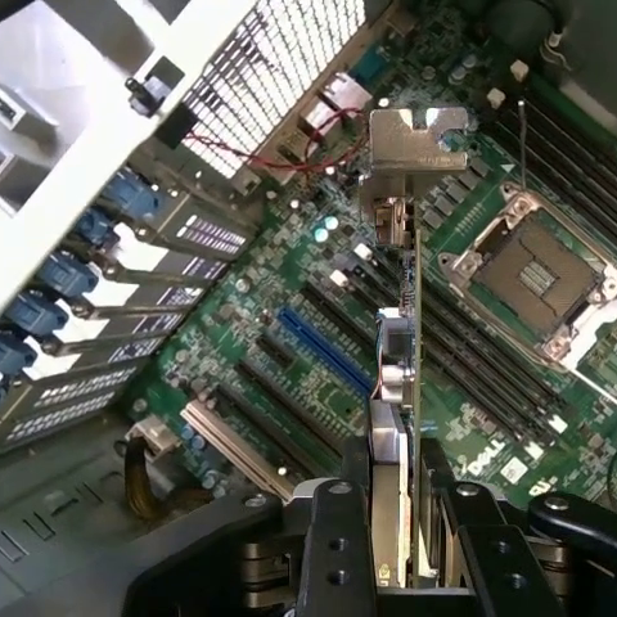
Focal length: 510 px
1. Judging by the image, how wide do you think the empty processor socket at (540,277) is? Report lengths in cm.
Something like 6.0 centimeters.
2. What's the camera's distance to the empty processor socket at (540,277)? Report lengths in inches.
11.7 inches from the camera.
